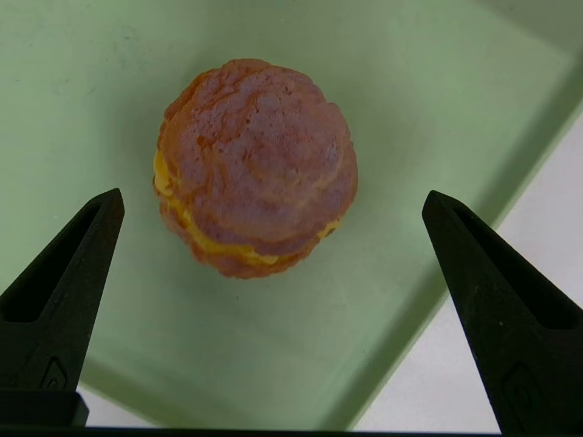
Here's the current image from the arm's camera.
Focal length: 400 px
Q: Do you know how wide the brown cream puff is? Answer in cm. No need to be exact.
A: 7 cm.
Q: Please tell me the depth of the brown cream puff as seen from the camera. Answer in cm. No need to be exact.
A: 11 cm.
